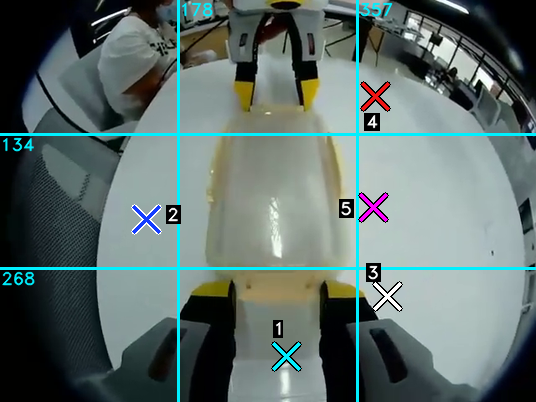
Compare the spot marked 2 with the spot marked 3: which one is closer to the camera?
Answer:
the spot marked 3
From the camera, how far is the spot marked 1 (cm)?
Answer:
9.9 cm
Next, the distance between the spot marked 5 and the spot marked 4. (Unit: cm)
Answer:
22.9 cm
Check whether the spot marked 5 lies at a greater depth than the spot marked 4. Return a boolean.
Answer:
false
